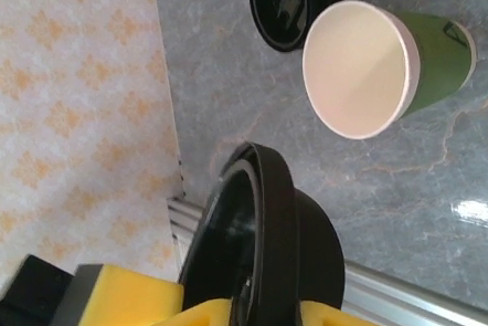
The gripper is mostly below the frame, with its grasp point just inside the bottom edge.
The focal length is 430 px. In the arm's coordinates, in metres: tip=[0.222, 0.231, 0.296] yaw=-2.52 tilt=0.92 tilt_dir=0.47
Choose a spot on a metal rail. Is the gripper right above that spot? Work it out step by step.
Metal rail: pixel (441, 305)
Going straight down, the gripper lands: right of the image
Error right in the image ≈ -0.103 m
Error up in the image ≈ -0.193 m
Image right, in the arm's axes = (cos(yaw), sin(yaw)) = (cos(-2.52), sin(-2.52)) = (-0.813, -0.582)
Image up, in the arm's axes = (-sin(yaw), cos(yaw)) = (0.582, -0.813)
Move = error right × image right + error up × image up = -0.103 × (-0.813, -0.582) + (-0.193) × (0.582, -0.813) = (-0.029, 0.217) m
Goal = tip + move = (0.222, 0.231) + (-0.029, 0.217) = (0.193, 0.448) m
Distance to move = √((-0.029)² + 0.217²) = 0.219 m
Lined up (within 0.02 m)? 0.219 ≥ 0.02, so no
